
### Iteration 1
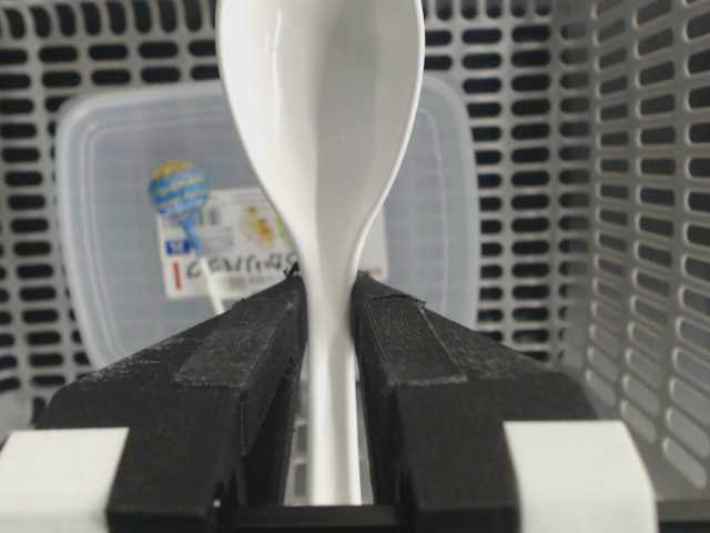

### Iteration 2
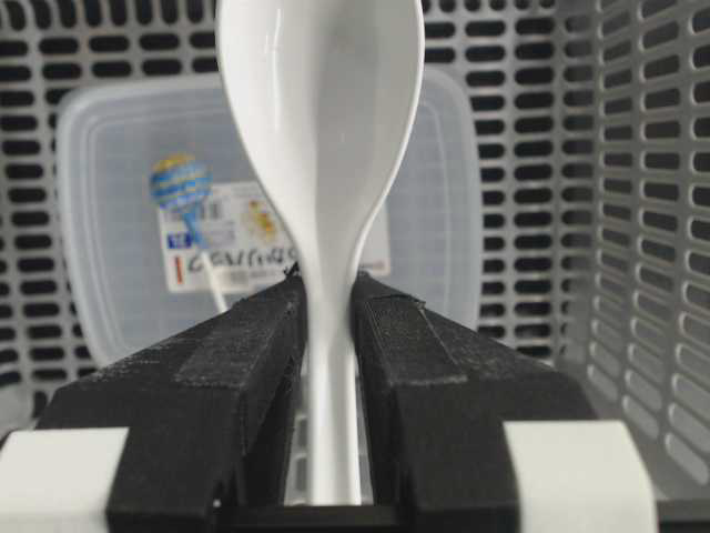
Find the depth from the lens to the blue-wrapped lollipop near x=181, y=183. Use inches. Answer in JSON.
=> {"estimate_in": 12.9}
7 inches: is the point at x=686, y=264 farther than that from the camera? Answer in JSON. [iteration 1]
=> {"estimate": true}
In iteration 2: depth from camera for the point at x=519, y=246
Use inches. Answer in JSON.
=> {"estimate_in": 17.2}
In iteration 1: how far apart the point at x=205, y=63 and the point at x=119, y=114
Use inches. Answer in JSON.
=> {"estimate_in": 2.2}
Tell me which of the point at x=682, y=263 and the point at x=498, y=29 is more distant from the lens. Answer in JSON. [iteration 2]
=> {"estimate": "point at x=498, y=29"}
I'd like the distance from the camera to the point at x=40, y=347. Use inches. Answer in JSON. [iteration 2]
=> {"estimate_in": 15.8}
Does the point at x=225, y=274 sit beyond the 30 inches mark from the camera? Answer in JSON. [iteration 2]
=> {"estimate": false}
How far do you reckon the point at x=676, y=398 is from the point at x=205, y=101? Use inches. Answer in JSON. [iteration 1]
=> {"estimate_in": 10.7}
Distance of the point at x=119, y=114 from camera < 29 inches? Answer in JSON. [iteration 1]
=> {"estimate": true}
